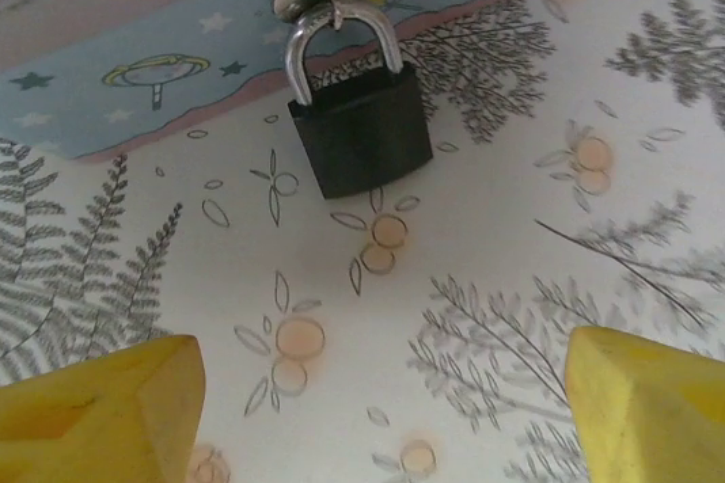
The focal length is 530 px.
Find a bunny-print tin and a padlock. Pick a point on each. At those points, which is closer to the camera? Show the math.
Bunny-print tin: at (105, 21), depth ≈ 9.3 cm
Padlock: at (361, 124), depth ≈ 12.8 cm
Comparison: 9.3 < 12.8
Closer: bunny-print tin
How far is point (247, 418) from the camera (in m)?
0.137
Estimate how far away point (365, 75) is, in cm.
12.9
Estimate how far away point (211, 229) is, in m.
0.147
